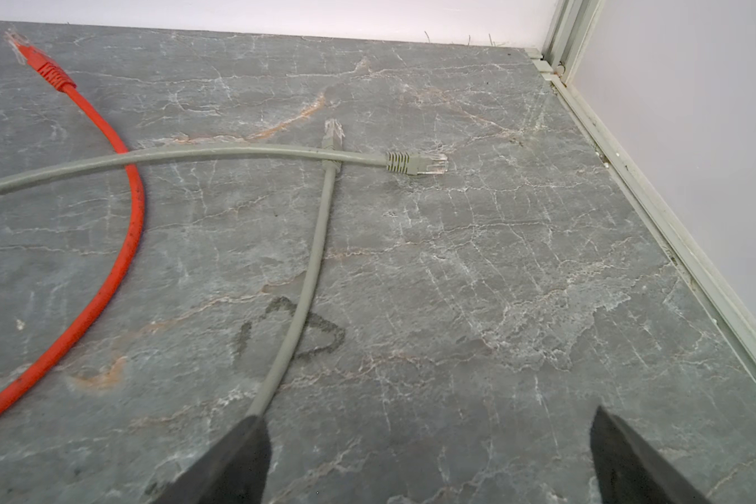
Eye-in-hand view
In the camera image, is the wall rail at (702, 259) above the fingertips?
yes
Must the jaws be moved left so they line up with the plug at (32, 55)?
yes
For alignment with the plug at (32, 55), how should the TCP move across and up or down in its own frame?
left: 24.7 centimetres and up: 6.8 centimetres
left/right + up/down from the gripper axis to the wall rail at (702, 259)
right: 18.6 centimetres and down: 4.8 centimetres
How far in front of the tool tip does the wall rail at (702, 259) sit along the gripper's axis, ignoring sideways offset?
about 15.3 centimetres
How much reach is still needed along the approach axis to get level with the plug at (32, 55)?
about 19.6 centimetres
